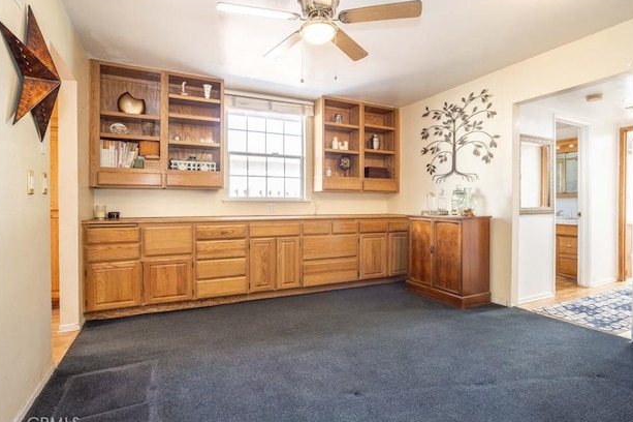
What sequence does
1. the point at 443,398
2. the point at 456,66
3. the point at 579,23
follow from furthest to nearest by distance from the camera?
the point at 456,66, the point at 579,23, the point at 443,398

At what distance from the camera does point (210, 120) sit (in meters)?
3.80

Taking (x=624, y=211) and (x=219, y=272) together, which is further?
(x=624, y=211)

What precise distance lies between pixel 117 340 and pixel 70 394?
0.79 metres

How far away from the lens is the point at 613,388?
76.9 inches

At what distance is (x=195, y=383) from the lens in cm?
200

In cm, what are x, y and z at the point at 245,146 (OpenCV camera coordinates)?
(-96, -87, 438)

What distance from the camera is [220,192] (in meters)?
4.17

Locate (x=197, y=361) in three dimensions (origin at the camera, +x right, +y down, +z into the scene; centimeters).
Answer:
(-84, 106, 230)

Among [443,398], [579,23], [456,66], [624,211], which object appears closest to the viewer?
[443,398]

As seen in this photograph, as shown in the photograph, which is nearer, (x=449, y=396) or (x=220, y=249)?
(x=449, y=396)

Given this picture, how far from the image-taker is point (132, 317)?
10.5 feet

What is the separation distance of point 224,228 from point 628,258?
229 inches

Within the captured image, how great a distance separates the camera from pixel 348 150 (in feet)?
15.2

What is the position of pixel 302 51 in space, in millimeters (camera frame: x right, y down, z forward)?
(-141, -1538, 3147)

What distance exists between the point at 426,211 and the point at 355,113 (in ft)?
5.73

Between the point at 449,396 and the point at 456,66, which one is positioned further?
the point at 456,66

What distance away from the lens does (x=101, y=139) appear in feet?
11.3

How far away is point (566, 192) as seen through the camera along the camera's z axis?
5.54m

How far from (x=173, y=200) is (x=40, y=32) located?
2207mm

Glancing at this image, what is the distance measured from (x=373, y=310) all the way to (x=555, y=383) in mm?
1655

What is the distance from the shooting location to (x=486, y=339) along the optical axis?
2672mm

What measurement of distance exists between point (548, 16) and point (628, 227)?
4044mm
